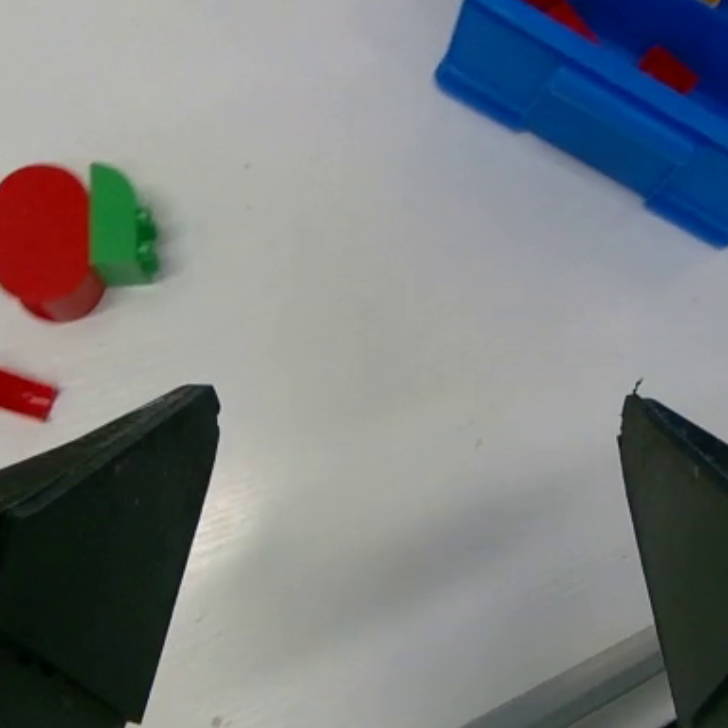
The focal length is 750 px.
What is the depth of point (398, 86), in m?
0.401
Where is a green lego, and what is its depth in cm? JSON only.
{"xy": [121, 225], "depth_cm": 31.7}
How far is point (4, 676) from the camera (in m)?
0.080
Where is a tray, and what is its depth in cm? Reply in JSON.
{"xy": [596, 112], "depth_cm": 34.9}
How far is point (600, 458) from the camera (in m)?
0.366
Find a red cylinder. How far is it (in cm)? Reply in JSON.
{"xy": [42, 237], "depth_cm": 30.9}
